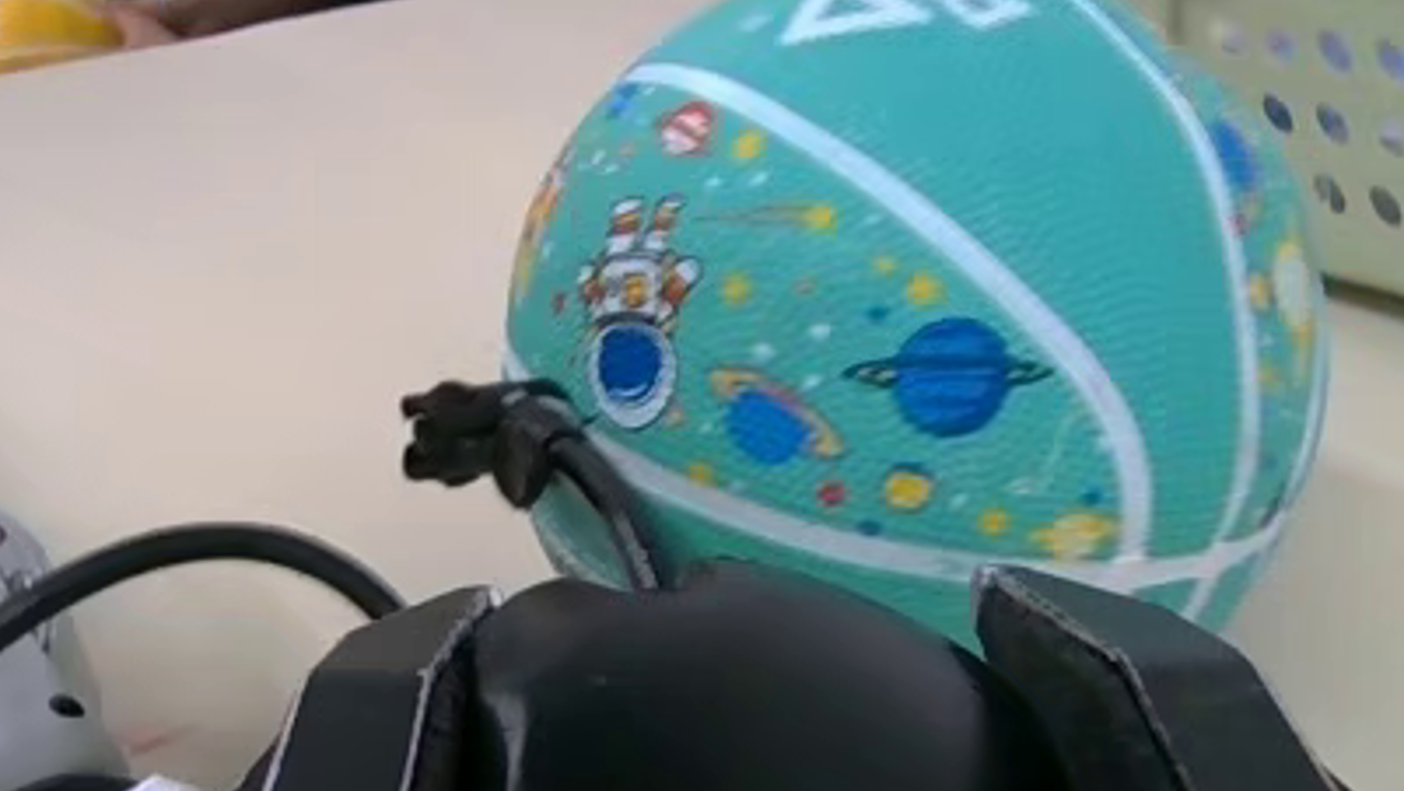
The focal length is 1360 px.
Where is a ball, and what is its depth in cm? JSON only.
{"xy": [912, 278], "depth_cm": 22.9}
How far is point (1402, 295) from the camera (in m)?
0.471
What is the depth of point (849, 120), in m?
0.239
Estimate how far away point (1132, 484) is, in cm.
23.4
